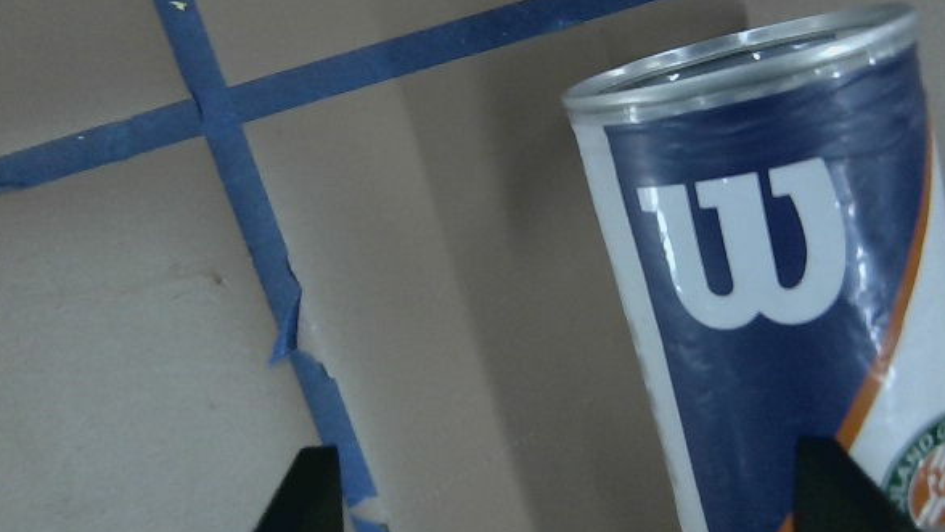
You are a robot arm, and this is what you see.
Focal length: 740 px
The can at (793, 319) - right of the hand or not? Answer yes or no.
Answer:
yes
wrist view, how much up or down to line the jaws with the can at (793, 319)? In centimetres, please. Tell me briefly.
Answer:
3.5cm up.
